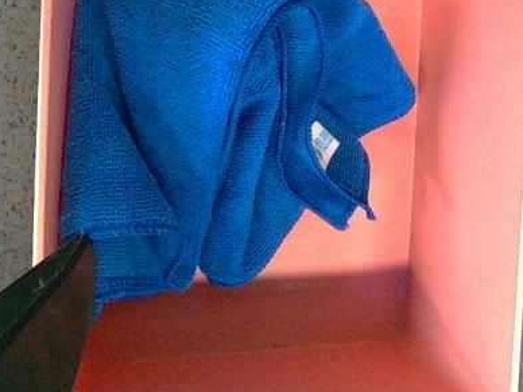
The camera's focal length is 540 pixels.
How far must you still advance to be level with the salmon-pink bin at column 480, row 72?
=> 7.9 inches
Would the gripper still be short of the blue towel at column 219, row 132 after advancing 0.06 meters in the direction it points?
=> yes
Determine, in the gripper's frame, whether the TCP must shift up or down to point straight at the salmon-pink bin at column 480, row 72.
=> down
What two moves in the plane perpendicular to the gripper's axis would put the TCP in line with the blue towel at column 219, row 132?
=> left 1.2 inches, then down 2.4 inches
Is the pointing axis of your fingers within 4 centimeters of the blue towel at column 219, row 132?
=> no
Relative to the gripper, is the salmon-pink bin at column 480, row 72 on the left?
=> no
